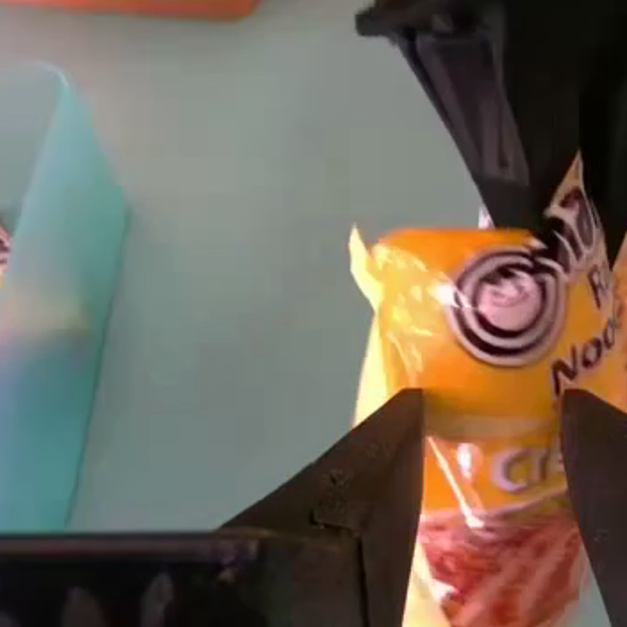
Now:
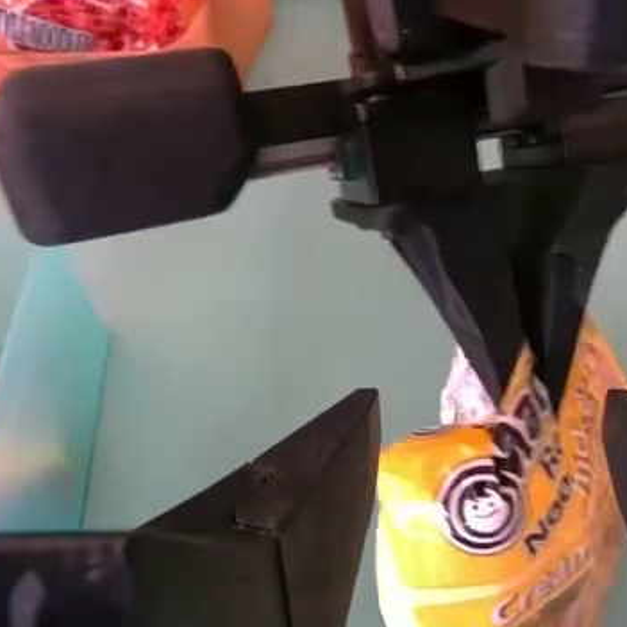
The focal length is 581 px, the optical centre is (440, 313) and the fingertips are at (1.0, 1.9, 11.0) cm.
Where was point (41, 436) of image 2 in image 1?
[60, 298]
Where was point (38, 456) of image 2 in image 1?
[56, 314]
